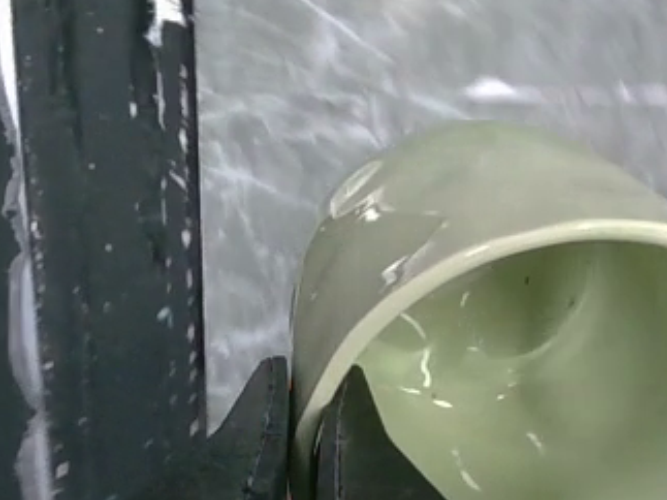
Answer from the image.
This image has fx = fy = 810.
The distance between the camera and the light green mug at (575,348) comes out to 19 cm.
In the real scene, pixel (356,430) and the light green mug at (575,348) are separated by 10 cm, point to point.
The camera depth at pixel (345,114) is 32 cm.
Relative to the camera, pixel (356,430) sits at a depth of 11 cm.
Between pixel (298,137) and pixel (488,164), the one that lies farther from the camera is pixel (298,137).
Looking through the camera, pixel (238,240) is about 32 cm away.
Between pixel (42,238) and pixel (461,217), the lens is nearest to pixel (461,217).
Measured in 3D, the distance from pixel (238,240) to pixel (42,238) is 7 cm.
